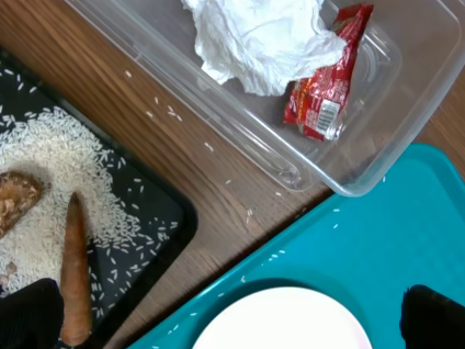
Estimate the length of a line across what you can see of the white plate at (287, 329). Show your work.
Physical size: about 15.3 cm
Opposite edges: (205, 328), (362, 328)
Size in the image = 362 - 205 = 157 px
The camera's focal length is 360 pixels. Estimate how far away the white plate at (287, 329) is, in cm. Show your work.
Distance from the camera = focal length * physical size / size in the image = 360 * 15.3 / 157 = 35.1 cm
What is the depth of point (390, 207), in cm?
37.0
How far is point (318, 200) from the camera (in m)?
0.358
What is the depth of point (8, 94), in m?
0.302
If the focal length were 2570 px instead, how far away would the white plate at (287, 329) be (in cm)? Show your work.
Distance from the camera = focal length * physical size / size in the image = 2570 * 15.3 / 157 = 250.5 cm
